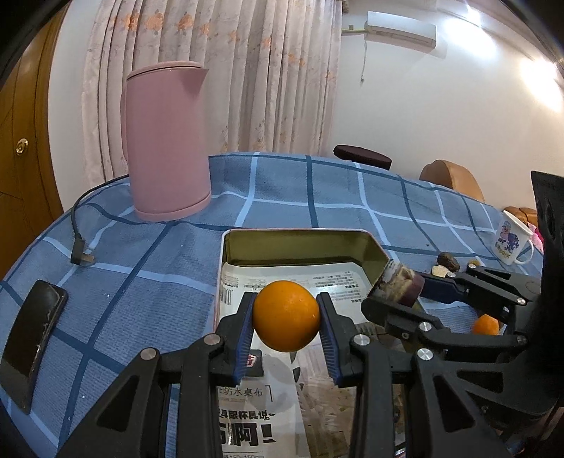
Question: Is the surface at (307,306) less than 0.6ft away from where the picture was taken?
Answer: yes

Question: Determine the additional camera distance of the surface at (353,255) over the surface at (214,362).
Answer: roughly 0.5ft

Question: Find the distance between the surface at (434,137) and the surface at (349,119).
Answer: roughly 3.4ft

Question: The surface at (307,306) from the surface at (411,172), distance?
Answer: roughly 8.8ft

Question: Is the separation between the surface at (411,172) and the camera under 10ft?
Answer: yes

